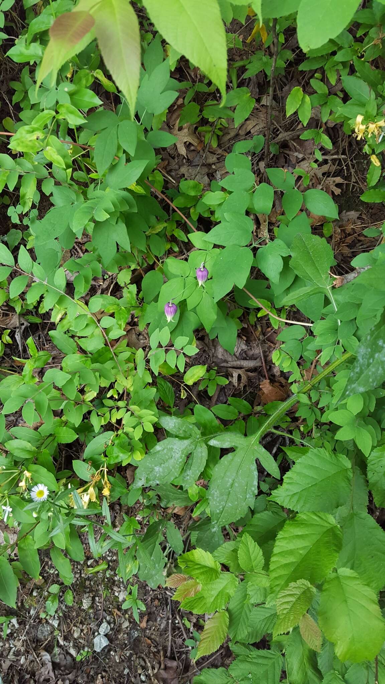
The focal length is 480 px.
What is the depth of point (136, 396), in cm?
62.9
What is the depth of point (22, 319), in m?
0.795
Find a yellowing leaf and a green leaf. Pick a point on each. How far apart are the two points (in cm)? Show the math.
Yellowing leaf: at (213, 634), depth ≈ 46.4 cm
Green leaf: at (233, 485), depth ≈ 53.6 cm
Difference in the image plane ≈ 12.4 cm
Depth difference = 53.6 - 46.4 = 7.2 cm
Straight-line distance = √(difference in the image plane² + depth difference²) = √(12.4² + 7.2²) = 14.3 cm
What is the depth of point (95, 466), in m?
0.612
